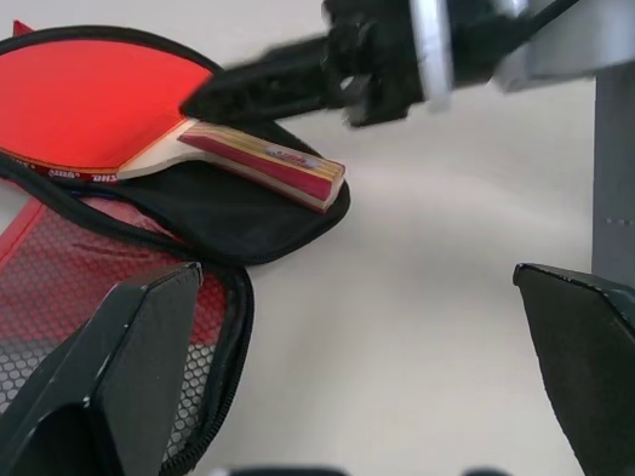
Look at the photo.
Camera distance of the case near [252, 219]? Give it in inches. 10.1
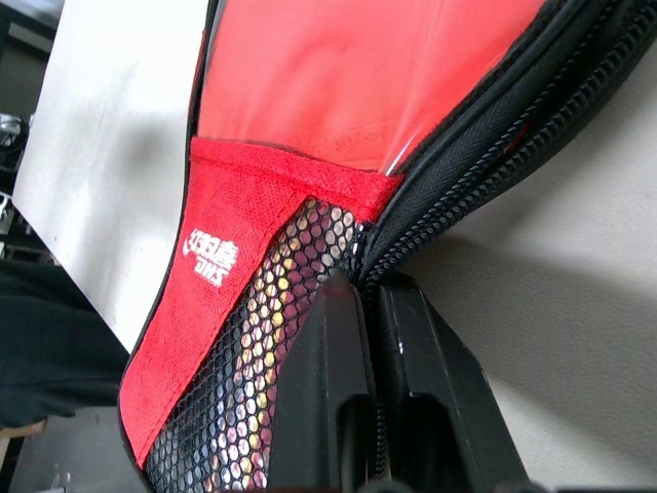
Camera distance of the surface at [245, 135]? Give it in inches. 5.8
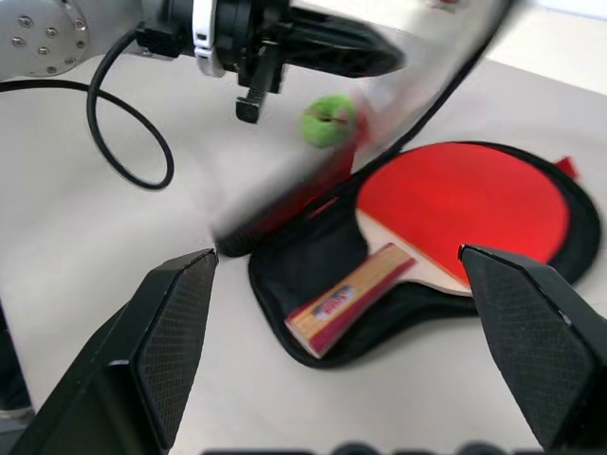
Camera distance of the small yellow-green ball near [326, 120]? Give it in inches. 15.3
